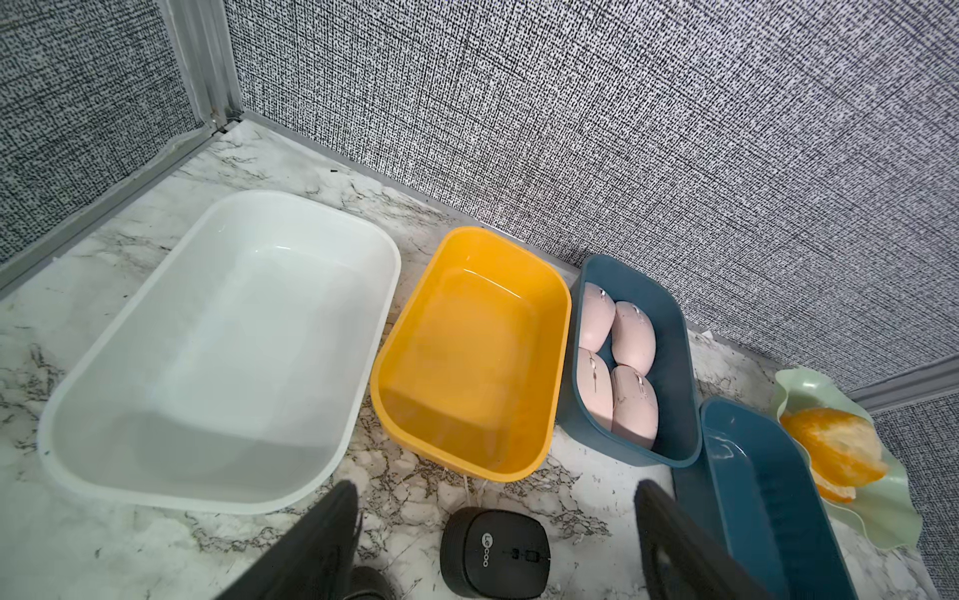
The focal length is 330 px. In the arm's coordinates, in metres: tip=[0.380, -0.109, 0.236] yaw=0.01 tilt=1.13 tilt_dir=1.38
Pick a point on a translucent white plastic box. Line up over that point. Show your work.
Translucent white plastic box: at (201, 413)
Where the gripper would land: (379, 538)
Error right in the picture ≈ -0.148 m
Error up in the picture ≈ 0.073 m
Picture right, in the arm's axes = (cos(yaw), sin(yaw)) = (cos(0.01), sin(0.01)) = (1.000, 0.010)
Picture up, in the arm's axes = (-sin(yaw), cos(yaw)) = (-0.010, 1.000)
Move = error right × picture right + error up × picture up = -0.148 × (1.000, 0.010) + 0.073 × (-0.010, 1.000) = (-0.149, 0.072) m
Target = tip + move = (0.380, -0.109) + (-0.149, 0.072) = (0.231, -0.037) m
Length of the move = √((-0.149)² + 0.072²) = 0.165 m
Lined up to begin with (within 0.02 m)? 0.165 ≥ 0.02, so no
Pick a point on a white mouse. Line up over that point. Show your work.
White mouse: at (634, 336)
Where the gripper would land: (379, 538)
Error right in the picture ≈ 0.278 m
Error up in the picture ≈ 0.207 m
Picture right, in the arm's axes = (cos(yaw), sin(yaw)) = (cos(0.01), sin(0.01)) = (1.000, 0.010)
Picture up, in the arm's axes = (-sin(yaw), cos(yaw)) = (-0.010, 1.000)
Move = error right × picture right + error up × picture up = 0.278 × (1.000, 0.010) + 0.207 × (-0.010, 1.000) = (0.276, 0.210) m
Target = tip + move = (0.380, -0.109) + (0.276, 0.210) = (0.656, 0.101) m
Length of the move = √(0.276² + 0.210²) = 0.347 m
Lined up to begin with (within 0.02 m)? 0.347 ≥ 0.02, so no
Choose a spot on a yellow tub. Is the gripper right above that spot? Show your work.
Yellow tub: at (467, 367)
Where the gripper would land: (379, 538)
Error right in the picture ≈ 0.065 m
Error up in the picture ≈ 0.144 m
Picture right, in the arm's axes = (cos(yaw), sin(yaw)) = (cos(0.01), sin(0.01)) = (1.000, 0.010)
Picture up, in the arm's axes = (-sin(yaw), cos(yaw)) = (-0.010, 1.000)
Move = error right × picture right + error up × picture up = 0.065 × (1.000, 0.010) + 0.144 × (-0.010, 1.000) = (0.064, 0.145) m
Target = tip + move = (0.380, -0.109) + (0.064, 0.145) = (0.444, 0.036) m
Length of the move = √(0.064² + 0.145²) = 0.158 m
Lined up (within 0.02 m)? 0.158 ≥ 0.02, so no
